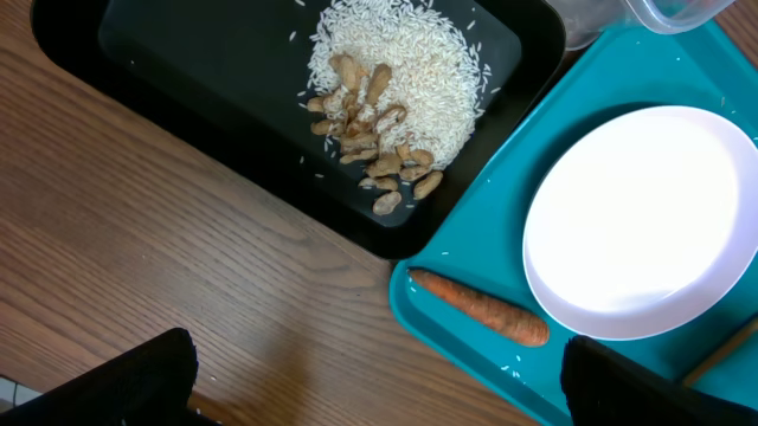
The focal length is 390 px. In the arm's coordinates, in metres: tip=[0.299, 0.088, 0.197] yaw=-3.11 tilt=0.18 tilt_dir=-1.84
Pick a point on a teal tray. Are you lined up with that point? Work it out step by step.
Teal tray: at (643, 69)
Where the gripper would land: (366, 184)
Gap right in the picture ≈ 0.199 m
Gap up in the picture ≈ 0.083 m
Picture right, in the arm's axes = (cos(yaw), sin(yaw)) = (cos(-3.11), sin(-3.11)) = (-1.000, -0.032)
Picture up, in the arm's axes = (-sin(yaw), cos(yaw)) = (0.032, -1.000)
Move = gap right * picture right + gap up * picture up = 0.199 * (-1.000, -0.032) + 0.083 * (0.032, -1.000) = (-0.196, -0.089) m
Goal = tip + move = (0.299, 0.088) + (-0.196, -0.089) = (0.103, -0.001) m
Distance to move = sqrt((-0.196)^2 + (-0.089)^2) = 0.215 m
Lined up (within 0.02 m)? 0.215 >= 0.02, so no
